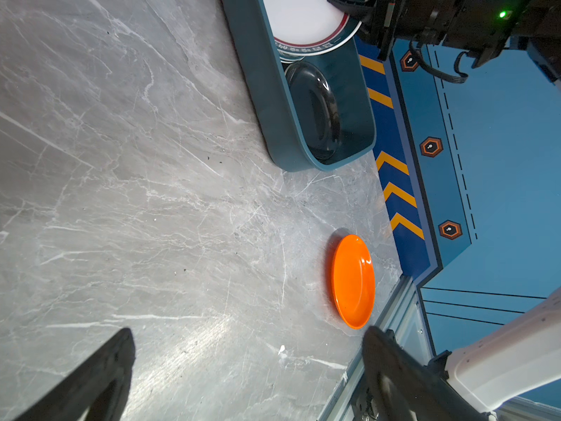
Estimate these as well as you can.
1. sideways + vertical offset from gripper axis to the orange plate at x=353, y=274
199 mm to the right; 218 mm down.
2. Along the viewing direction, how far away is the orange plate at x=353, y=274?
444 mm.
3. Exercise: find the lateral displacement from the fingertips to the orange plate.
199 mm to the right.
